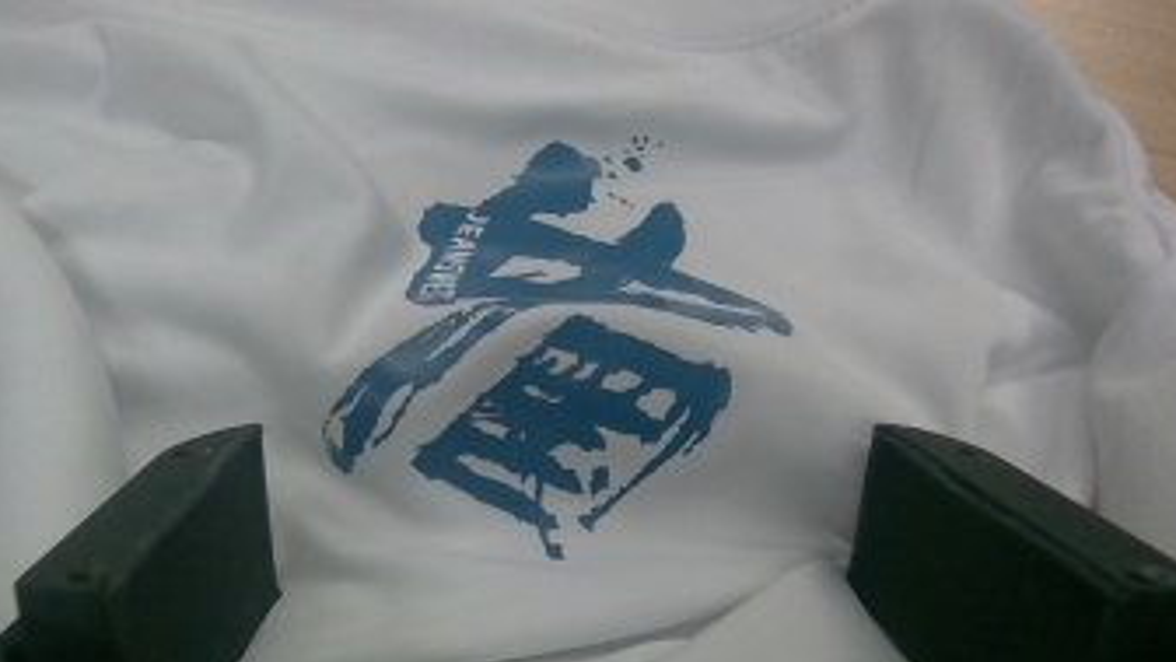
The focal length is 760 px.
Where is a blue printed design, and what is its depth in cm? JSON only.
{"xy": [596, 390], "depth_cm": 10.2}
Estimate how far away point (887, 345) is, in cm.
10.6
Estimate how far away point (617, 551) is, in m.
0.095
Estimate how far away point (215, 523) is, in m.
0.079
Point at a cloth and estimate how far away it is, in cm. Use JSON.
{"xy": [568, 250], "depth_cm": 12.6}
